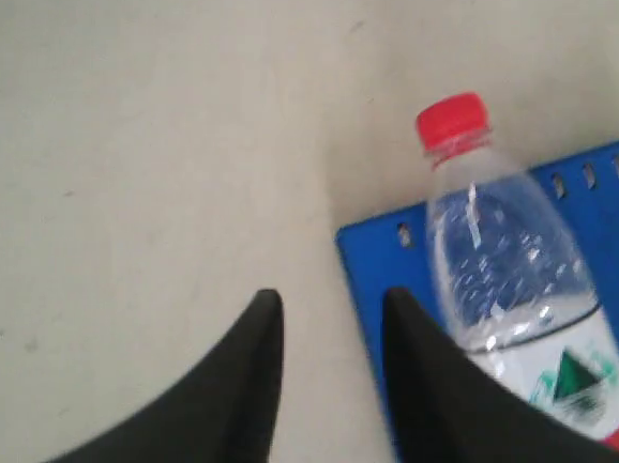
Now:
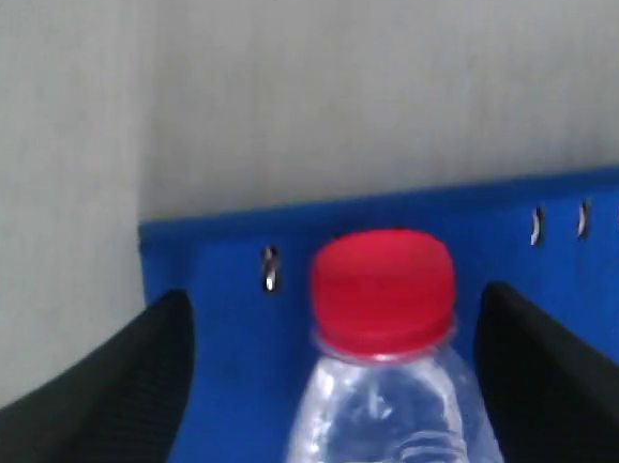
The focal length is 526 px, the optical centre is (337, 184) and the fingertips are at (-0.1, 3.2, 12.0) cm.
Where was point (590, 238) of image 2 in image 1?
[600, 188]
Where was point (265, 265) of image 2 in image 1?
[400, 235]
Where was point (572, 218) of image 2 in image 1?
[581, 177]
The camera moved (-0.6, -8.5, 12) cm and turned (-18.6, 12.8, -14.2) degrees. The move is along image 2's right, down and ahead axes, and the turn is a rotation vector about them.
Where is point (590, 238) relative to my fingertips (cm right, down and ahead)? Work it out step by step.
Match in image 1: (600, 188)
Lens distortion: small
Without the rotation = (600, 188) rotated by (18.6, -12.8, 14.2) degrees = (484, 68)
Parallax in y = 68 − 238 = -170 px
Pixels from centre = 68 − 184 = -116 px
Depth = (focal length × move down − pixels from centre × move ahead) / parallax = (526 × (-8.5) − (-116) × 12) / (-170) = (-4471 − (-1392)) / (-170) = -3079 / (-170) = 18.1 cm
Right of the camera = (x − centre x) × depth / focal length = (590 − 337) × 18.1 / 526 = 8.7 cm
Down from the camera = (y − centre y) × depth / focal length = (238 − 184) × 18.1 / 526 = 1.9 cm
Offset = (right, down, depth) − fingertips = (8.7, 1.9, 18.1) − (-0.1, 3.2, 12.0) = (8.8, -1.3, 6.1) cm
Would the fingertips close on that exact spot? no
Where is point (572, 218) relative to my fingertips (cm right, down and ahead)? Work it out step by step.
Match in image 1: (581, 177)
Lens distortion: small
Without the rotation = (581, 177) rotated by (18.6, -12.8, 14.2) degrees = (472, 53)
Parallax in y = 53 − 218 = -165 px
Pixels from centre = 53 − 184 = -131 px
Depth = (focal length × move down − pixels from centre × move ahead) / parallax = (526 × (-8.5) − (-131) × 12) / (-165) = (-4471 − (-1572)) / (-165) = -2899 / (-165) = 17.6 cm
Right of the camera = (x − centre x) × depth / focal length = (572 − 337) × 17.6 / 526 = 7.9 cm
Down from the camera = (y − centre y) × depth / focal length = (218 − 184) × 17.6 / 526 = 1.1 cm
Offset = (right, down, depth) − fingertips = (7.9, 1.1, 17.6) − (-0.1, 3.2, 12.0) = (8.0, -2.1, 5.6) cm
Would the fingertips close on that exact spot? no
